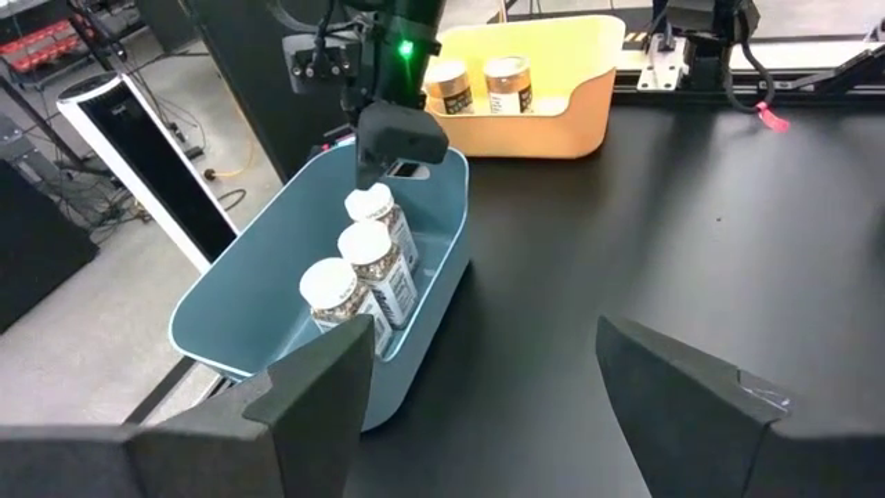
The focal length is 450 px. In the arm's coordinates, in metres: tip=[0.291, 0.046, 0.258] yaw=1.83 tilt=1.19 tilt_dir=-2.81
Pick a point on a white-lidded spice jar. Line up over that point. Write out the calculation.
White-lidded spice jar: at (369, 251)
Spot straight below the gripper: below the image
Error right in the image ≈ -0.106 m
Error up in the image ≈ 0.217 m
Image right, in the arm's axes = (cos(yaw), sin(yaw)) = (cos(1.83), sin(1.83)) = (-0.256, 0.967)
Image up, in the arm's axes = (-sin(yaw), cos(yaw)) = (-0.967, -0.256)
Move = error right × image right + error up × image up = -0.106 × (-0.256, 0.967) + 0.217 × (-0.967, -0.256) = (-0.183, -0.158) m
Target = tip + move = (0.291, 0.046) + (-0.183, -0.158) = (0.108, -0.112) m
Length of the move = √((-0.183)² + (-0.158)²) = 0.242 m
Lined up before the move (within 0.02 m)? 0.242 ≥ 0.02, so no
